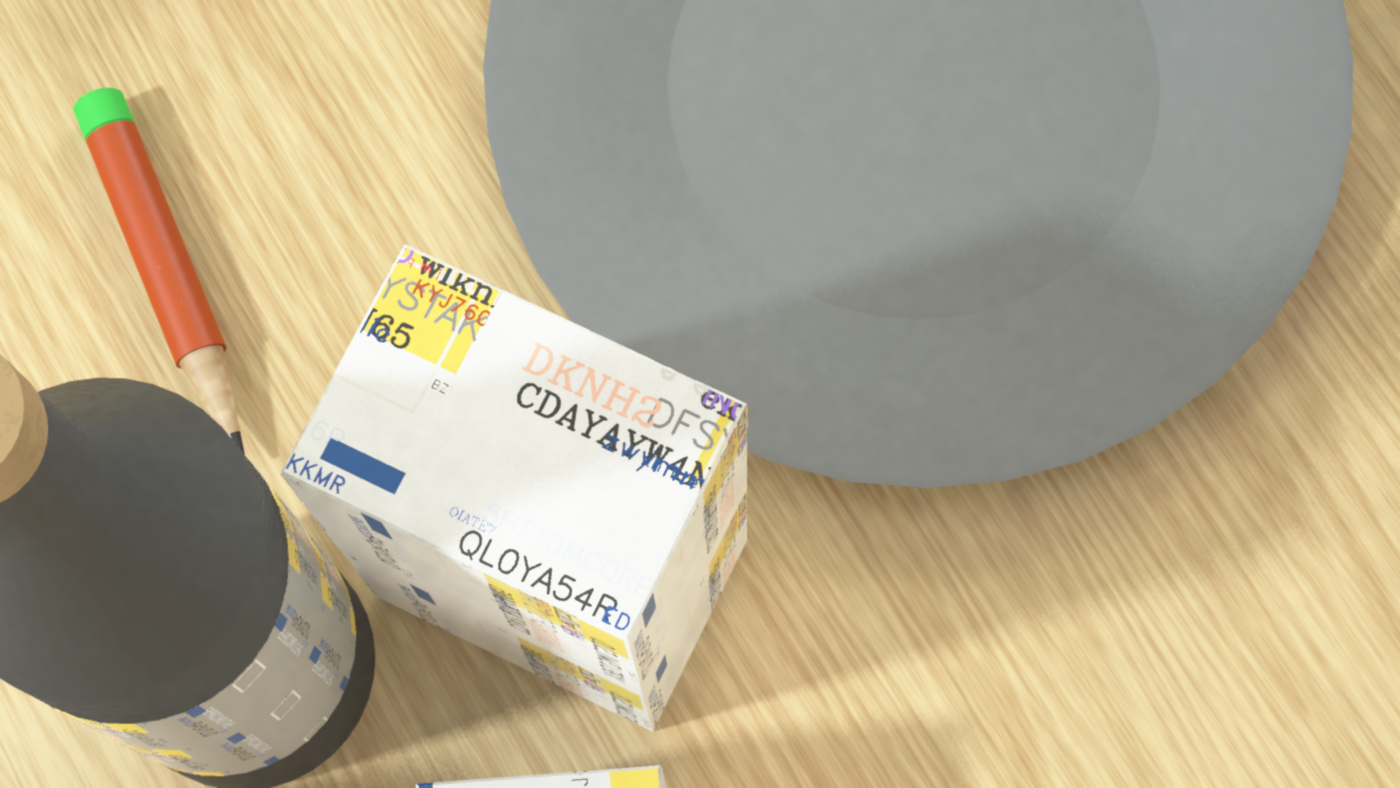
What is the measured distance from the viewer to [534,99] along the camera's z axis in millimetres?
791

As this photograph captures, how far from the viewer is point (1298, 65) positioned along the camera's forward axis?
790 millimetres

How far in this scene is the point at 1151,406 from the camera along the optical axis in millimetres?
759

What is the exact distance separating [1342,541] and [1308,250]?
3.47 inches

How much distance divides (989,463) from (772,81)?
0.469 ft

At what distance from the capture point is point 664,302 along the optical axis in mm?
777

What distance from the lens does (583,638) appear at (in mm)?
631

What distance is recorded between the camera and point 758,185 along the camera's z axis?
0.796 m

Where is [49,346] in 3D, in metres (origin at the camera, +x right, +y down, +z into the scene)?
(-0.201, -0.015, 0.791)

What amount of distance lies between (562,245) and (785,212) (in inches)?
2.80

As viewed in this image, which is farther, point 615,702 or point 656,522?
point 615,702

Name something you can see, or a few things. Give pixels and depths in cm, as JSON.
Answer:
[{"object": "box", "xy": [528, 484], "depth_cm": 60.8}]

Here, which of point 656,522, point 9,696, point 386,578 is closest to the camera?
point 656,522

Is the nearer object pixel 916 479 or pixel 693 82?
pixel 916 479

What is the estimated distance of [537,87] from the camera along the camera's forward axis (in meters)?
0.792

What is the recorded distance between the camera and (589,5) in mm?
803

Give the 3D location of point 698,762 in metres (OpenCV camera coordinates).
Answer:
(0.000, 0.109, 0.754)

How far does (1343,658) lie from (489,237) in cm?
28.9
